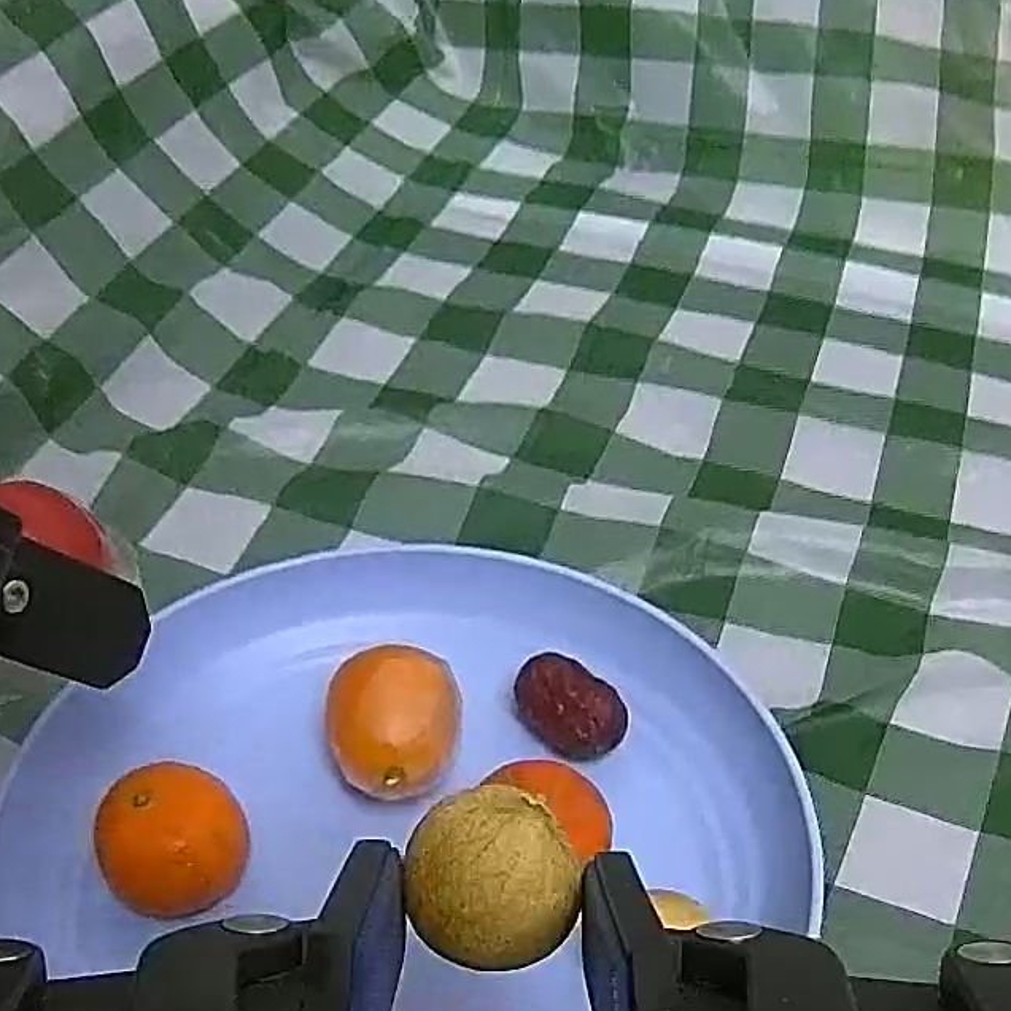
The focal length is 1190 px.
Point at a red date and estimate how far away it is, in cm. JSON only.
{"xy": [571, 706], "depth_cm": 30.9}
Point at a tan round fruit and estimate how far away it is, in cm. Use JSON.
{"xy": [491, 878], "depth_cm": 12.8}
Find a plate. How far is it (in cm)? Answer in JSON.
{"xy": [714, 711], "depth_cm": 30.4}
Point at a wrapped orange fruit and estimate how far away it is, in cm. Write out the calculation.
Position in the image: (391, 719)
Edge pixels: (392, 644), (392, 801)
Span in the image = 801 − 644 = 157 px
Real span ≈ 4.0 cm
Depth = focal length × real span ÷ span in the image = 1190 × 4.0 ÷ 157 = 30.3 cm
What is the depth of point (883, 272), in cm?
49.6
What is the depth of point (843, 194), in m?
0.530
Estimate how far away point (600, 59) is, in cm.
56.3
